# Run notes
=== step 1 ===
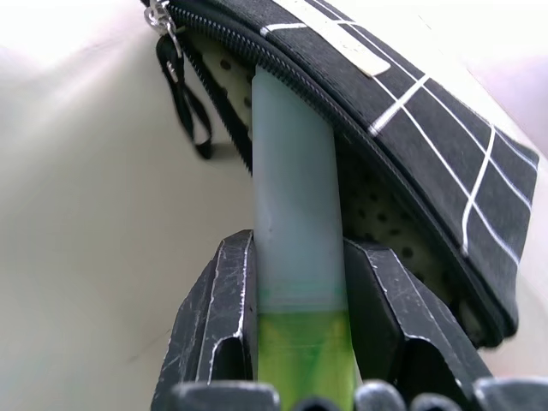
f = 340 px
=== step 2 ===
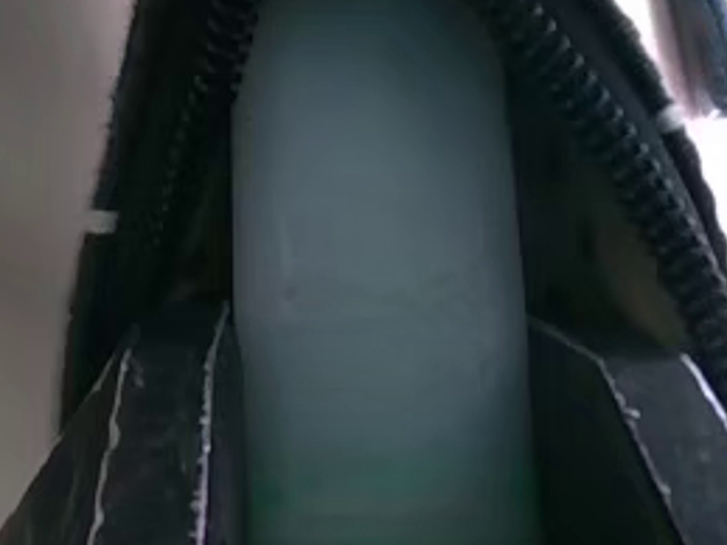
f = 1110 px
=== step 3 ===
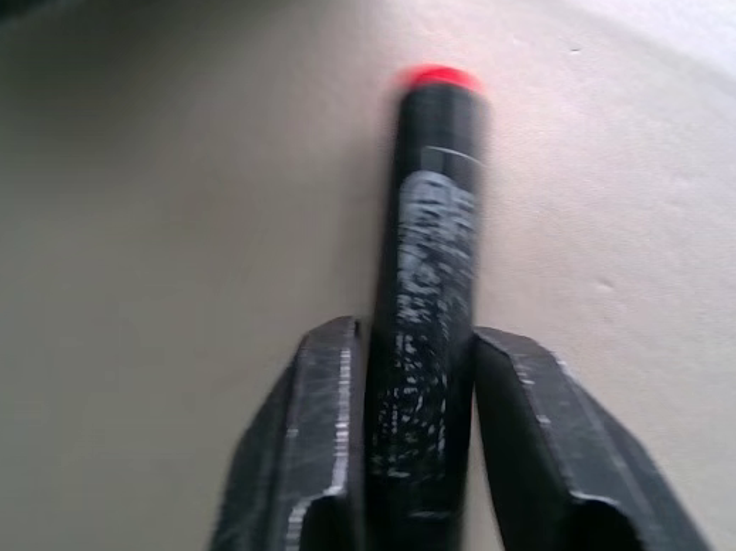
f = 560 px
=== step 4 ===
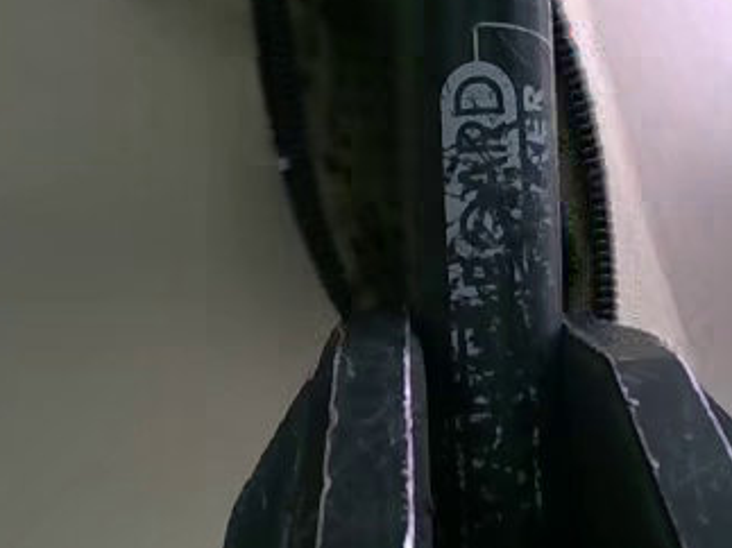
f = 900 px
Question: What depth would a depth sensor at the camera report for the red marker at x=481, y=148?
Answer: 9.2 cm.

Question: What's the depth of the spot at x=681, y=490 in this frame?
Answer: 6.1 cm.

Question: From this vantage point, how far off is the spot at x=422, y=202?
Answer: 9.3 cm.

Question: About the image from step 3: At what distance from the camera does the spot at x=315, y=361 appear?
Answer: 8.1 cm.

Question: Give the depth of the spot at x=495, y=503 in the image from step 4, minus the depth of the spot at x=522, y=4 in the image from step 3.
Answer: -4.9 cm.

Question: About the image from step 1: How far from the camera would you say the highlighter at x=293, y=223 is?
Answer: 8.8 cm.

